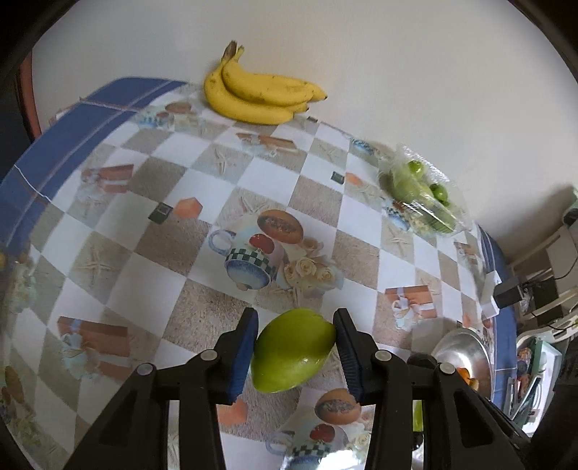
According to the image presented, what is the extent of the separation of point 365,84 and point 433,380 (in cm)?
45.0

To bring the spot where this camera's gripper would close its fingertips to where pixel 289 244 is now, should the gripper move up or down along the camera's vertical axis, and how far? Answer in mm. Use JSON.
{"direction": "up", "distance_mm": 45}

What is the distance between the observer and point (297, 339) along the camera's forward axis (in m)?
0.102

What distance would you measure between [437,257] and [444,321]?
110mm

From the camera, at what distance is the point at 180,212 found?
0.214 meters

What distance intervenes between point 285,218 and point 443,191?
0.351 meters

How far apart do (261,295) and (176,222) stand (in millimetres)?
116

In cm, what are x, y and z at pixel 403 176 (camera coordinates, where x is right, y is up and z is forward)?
(18.1, 12.8, 31.6)

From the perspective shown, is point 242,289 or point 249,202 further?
point 249,202

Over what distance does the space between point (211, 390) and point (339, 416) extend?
17.4 centimetres

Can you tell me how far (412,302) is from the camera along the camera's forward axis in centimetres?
26.2

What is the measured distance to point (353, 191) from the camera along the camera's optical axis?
1.033 ft

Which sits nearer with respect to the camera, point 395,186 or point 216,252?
point 216,252

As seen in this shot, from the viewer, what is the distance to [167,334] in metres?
0.162

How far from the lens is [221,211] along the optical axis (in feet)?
0.757

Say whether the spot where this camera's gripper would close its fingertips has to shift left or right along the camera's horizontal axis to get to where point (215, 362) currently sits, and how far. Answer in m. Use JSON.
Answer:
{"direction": "left", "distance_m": 0.029}

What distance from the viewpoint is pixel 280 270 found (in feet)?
0.731

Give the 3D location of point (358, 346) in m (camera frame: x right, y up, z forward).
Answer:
(0.028, -0.039, 0.086)

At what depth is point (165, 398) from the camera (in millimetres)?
62

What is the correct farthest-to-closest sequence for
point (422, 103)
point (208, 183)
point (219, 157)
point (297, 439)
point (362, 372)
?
point (422, 103) → point (219, 157) → point (208, 183) → point (297, 439) → point (362, 372)

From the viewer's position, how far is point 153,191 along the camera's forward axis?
0.699 ft

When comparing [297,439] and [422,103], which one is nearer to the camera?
[297,439]

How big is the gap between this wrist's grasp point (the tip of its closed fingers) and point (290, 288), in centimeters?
8.9

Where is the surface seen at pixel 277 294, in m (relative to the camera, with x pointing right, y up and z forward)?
(-0.015, -0.039, 0.213)

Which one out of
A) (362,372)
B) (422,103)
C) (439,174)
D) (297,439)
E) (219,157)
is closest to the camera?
(362,372)

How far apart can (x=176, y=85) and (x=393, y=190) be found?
494 mm

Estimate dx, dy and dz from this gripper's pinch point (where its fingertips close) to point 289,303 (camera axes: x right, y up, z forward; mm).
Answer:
(-3, -13, 82)
